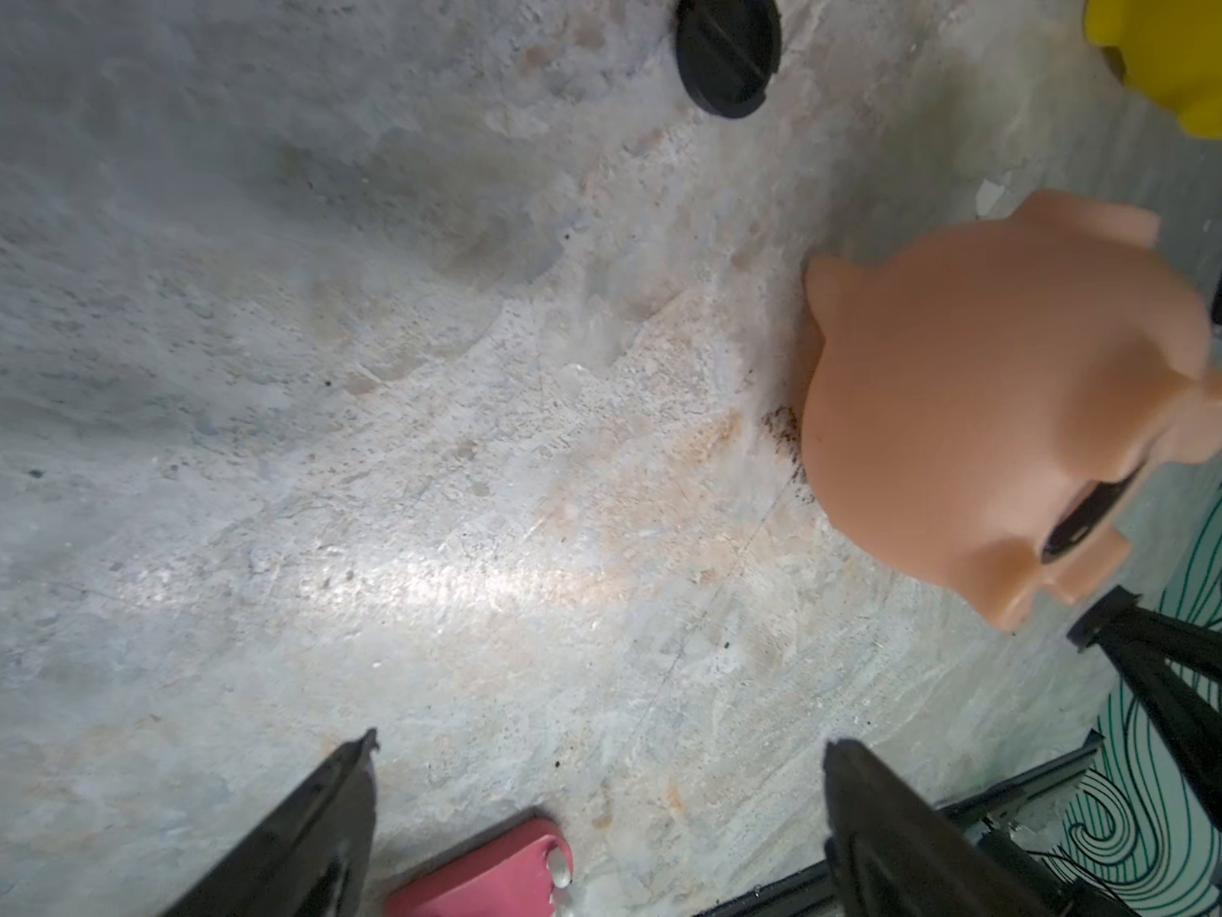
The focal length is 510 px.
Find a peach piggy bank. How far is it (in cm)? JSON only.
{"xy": [1013, 380], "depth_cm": 13.6}
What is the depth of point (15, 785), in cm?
13.2
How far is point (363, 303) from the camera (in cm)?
13.4
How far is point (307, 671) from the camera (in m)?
0.157
